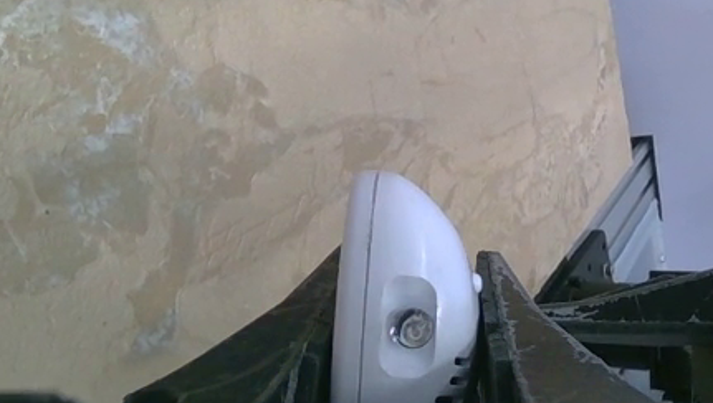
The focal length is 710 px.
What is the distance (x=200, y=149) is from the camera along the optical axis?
10.52 inches

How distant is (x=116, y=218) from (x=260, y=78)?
0.269 ft

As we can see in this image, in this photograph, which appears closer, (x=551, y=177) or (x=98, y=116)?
(x=98, y=116)

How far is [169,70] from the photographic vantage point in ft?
0.842

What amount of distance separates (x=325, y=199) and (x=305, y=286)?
201 millimetres

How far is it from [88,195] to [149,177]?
0.074ft

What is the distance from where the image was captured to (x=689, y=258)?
0.765 m

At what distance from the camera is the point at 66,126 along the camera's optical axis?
8.97 inches

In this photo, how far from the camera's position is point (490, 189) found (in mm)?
446

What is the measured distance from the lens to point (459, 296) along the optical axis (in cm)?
9.8

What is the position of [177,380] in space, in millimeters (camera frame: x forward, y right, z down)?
(85, -20, 20)

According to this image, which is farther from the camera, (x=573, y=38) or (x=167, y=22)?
(x=573, y=38)

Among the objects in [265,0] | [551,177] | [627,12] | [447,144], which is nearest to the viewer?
[265,0]

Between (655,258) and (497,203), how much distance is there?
1.258 ft

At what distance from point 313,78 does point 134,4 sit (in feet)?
0.293

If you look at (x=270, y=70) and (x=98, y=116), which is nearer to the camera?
(x=98, y=116)

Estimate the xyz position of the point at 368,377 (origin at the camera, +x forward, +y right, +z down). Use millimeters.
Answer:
(92, 2, 22)

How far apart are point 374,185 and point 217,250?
0.180 meters

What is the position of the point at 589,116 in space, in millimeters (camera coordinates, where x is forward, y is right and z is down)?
(599, 205, -75)

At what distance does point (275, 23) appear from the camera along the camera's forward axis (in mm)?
296

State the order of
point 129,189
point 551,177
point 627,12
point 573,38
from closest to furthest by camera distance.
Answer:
point 129,189 → point 551,177 → point 573,38 → point 627,12

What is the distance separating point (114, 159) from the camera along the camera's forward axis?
0.240 m

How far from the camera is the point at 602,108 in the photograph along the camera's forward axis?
24.72 inches
